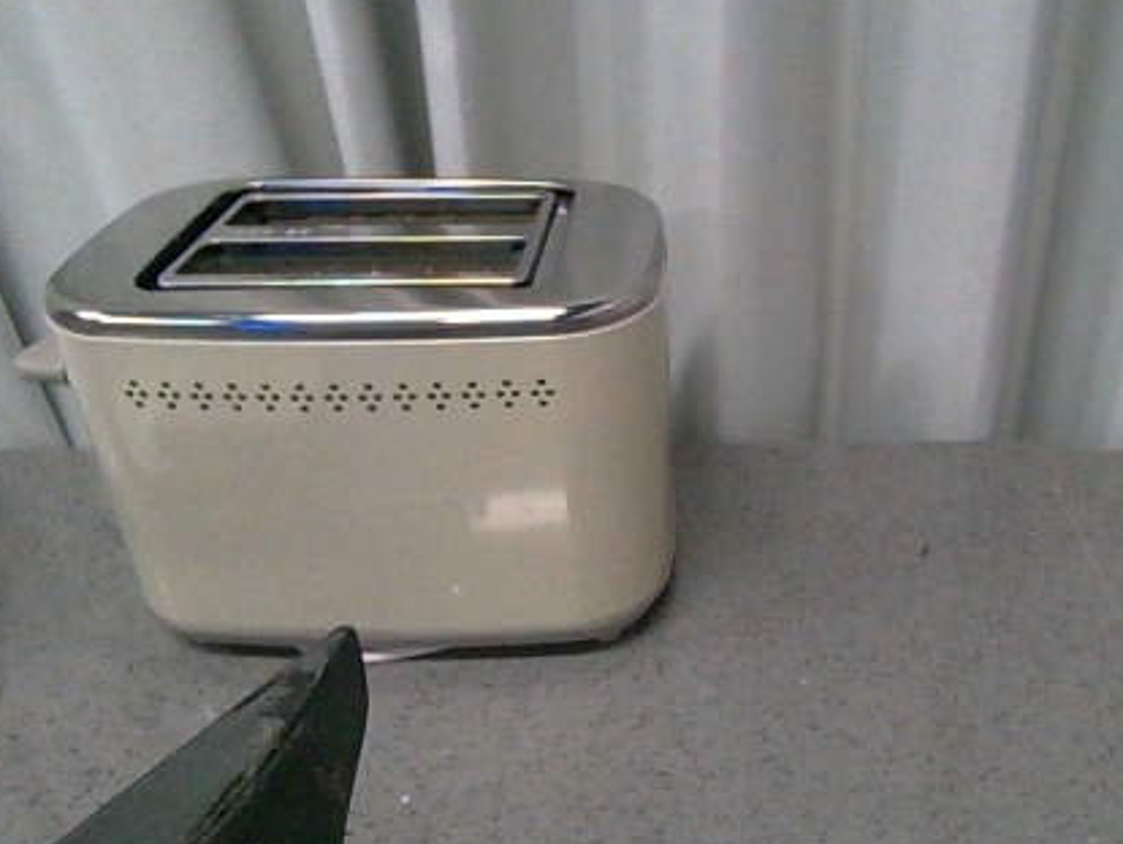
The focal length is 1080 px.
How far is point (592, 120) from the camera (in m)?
0.62
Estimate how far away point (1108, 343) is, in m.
0.67
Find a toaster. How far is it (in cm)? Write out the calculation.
Location: (372, 432)
Endpoints: (82, 419), (668, 419)
Apparent size = 668 − 82 = 586 px
Real size ≈ 24.2 cm
Depth = focal length × real size / apparent size = 1080 × 24.2 / 586 = 44.6 cm
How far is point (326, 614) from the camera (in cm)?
48.5
